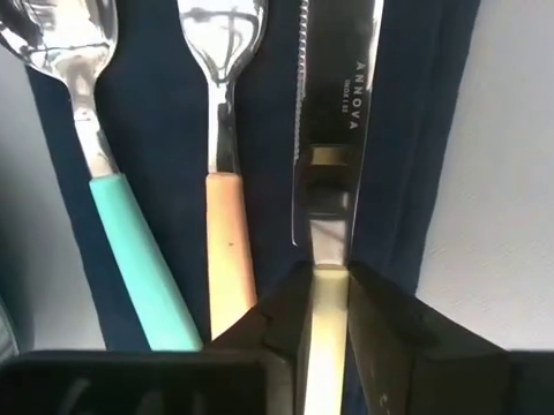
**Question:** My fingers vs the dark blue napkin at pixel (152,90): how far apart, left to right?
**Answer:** From here, 4.9cm left.

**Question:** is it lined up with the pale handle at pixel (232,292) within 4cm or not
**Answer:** yes

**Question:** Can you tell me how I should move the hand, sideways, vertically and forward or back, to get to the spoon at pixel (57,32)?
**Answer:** About 6.9cm left, 6.5cm up and 0.7cm forward.

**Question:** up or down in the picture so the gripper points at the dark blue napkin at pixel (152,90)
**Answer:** Shift up, then it points at the dark blue napkin at pixel (152,90).

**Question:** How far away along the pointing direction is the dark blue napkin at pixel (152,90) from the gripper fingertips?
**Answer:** 1.4cm or so.

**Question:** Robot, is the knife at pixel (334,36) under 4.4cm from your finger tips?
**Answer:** no

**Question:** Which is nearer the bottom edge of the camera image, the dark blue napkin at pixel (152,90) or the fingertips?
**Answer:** The fingertips are closer to the bottom edge than the dark blue napkin at pixel (152,90).

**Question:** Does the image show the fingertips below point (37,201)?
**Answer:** Yes.

